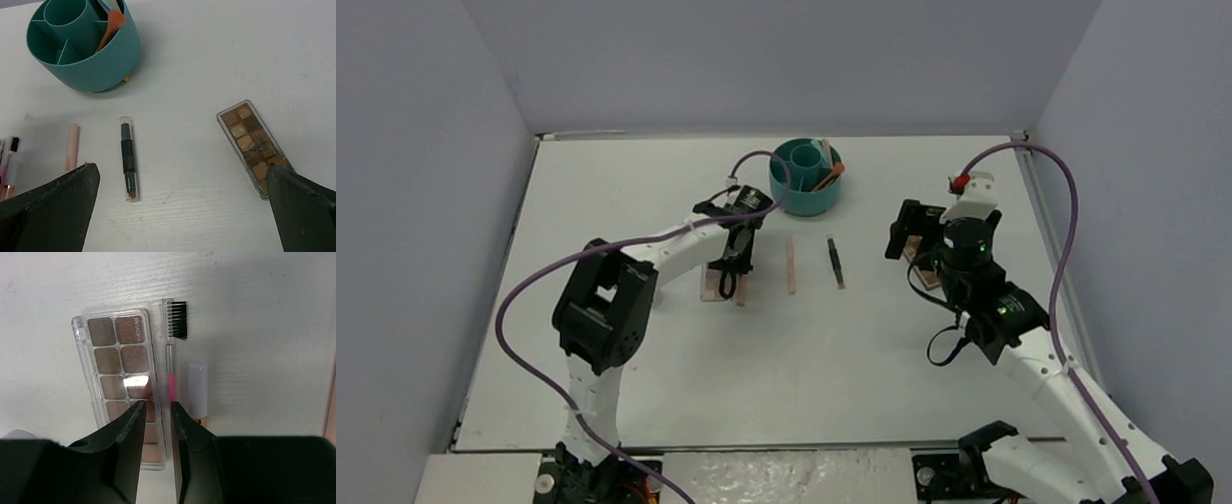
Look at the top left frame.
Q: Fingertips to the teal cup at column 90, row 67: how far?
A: 27 cm.
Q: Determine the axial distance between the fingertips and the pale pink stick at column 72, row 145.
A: 17 cm.
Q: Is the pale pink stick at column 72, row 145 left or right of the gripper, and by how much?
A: Left 16 cm.
